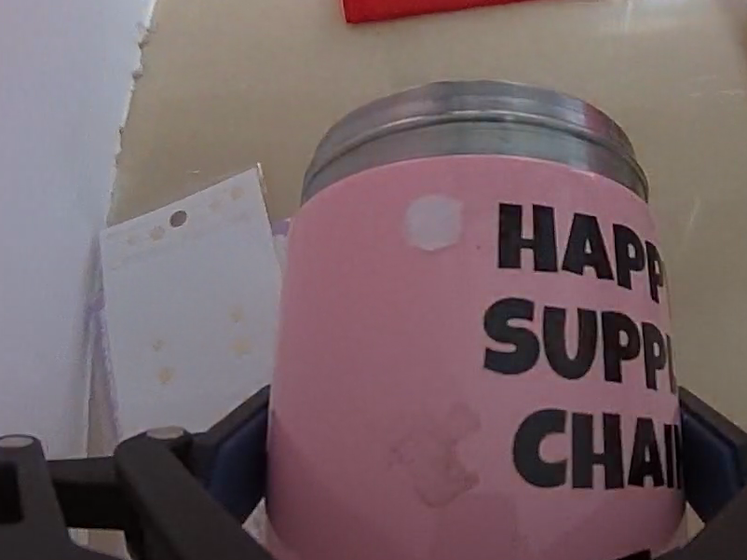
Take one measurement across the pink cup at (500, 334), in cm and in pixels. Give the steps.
True size ≈ 6.9 cm
Edges: (278, 350), (669, 323)
Apparent size = sqrt((669 - 278)^2 + (350 - 323)^2) = 392 px
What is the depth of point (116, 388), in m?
0.225
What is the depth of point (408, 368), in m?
0.102
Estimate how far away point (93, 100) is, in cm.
27.1
